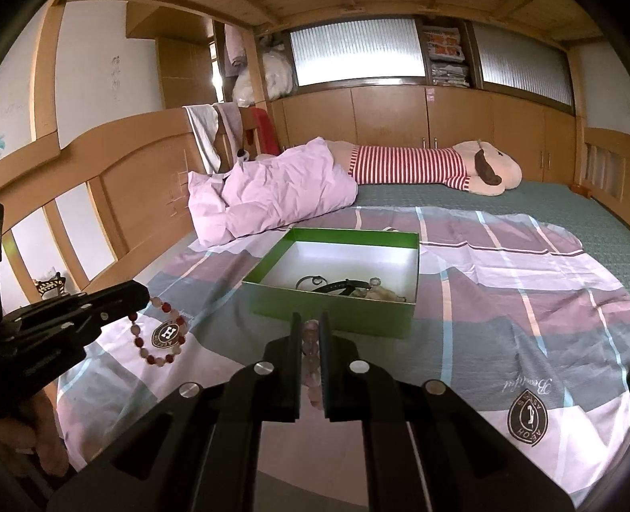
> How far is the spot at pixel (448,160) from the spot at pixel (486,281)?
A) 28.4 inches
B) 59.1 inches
A)
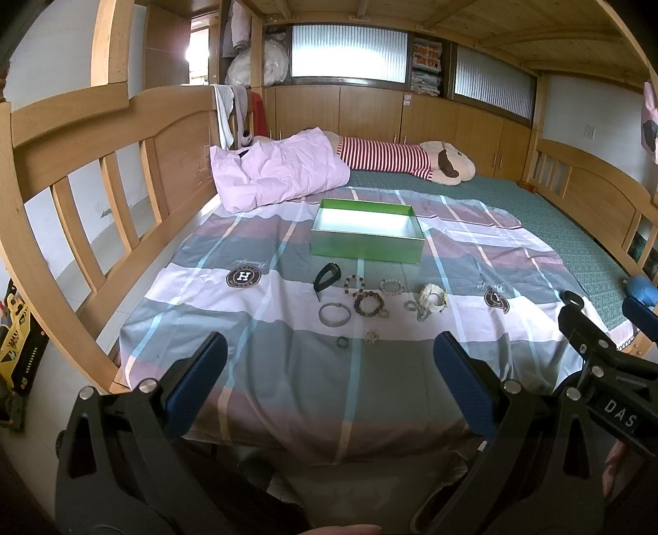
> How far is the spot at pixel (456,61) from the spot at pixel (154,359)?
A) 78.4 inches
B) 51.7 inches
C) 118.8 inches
A)
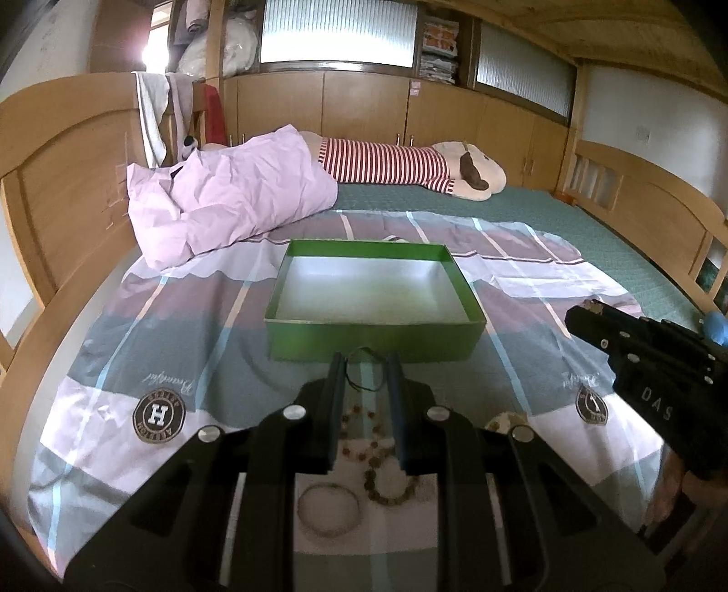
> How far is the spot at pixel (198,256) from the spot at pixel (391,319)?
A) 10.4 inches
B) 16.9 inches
B)
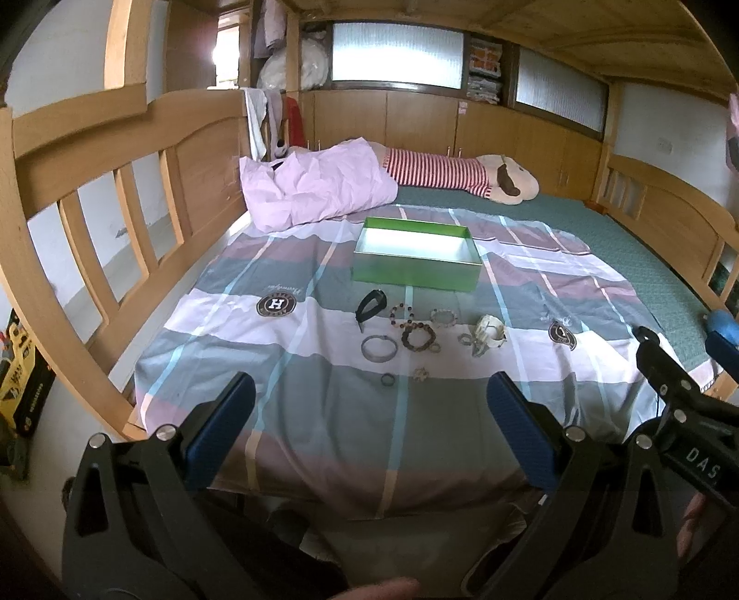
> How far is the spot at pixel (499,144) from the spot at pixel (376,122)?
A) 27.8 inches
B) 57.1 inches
A)
